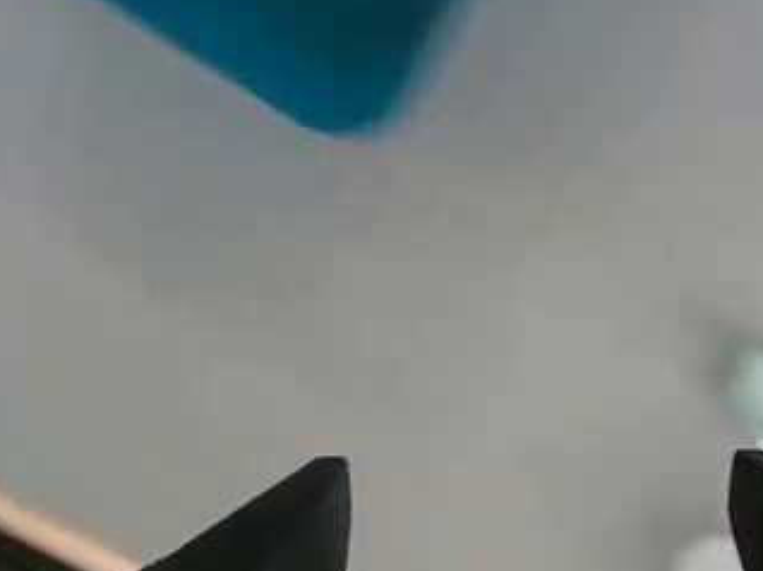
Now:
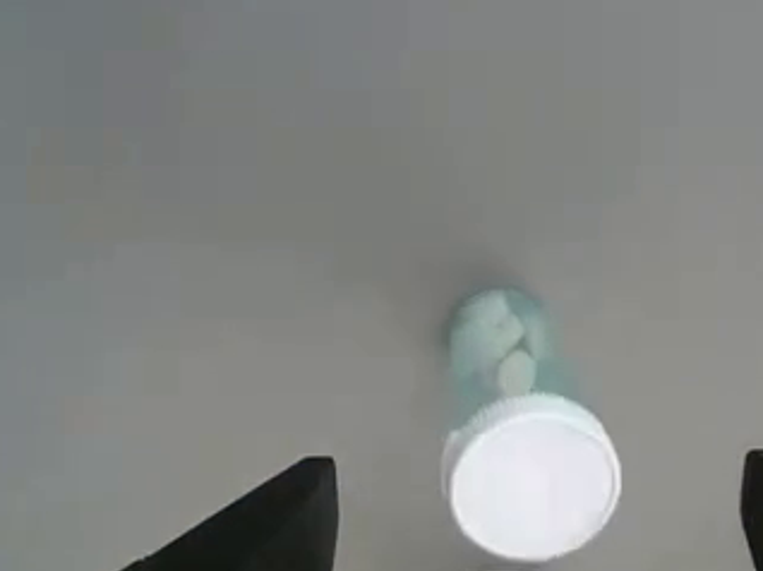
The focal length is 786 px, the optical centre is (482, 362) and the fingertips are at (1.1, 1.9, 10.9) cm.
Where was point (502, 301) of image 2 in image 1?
out of view
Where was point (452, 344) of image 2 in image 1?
[731, 391]
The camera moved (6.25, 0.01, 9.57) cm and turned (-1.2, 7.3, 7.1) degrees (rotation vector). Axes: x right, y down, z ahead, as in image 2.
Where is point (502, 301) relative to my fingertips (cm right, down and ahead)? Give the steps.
Match in image 1: out of view, so can't triangulate
Estimated depth ~ 16.7 cm
Right of the camera = (x - centre x) * depth / focal length = (502 - 482) * 16.7 / 786 = 0.4 cm
Down from the camera = (y - centre y) * depth / focal length = (301 - 362) * 16.7 / 786 = -1.3 cm
From the fingertips = (right, down, depth) - fingertips = (0.4, -1.3, 16.7) - (1.1, 1.9, 10.9) = (-0.7, -3.2, 5.8) cm
Between the fingers? no
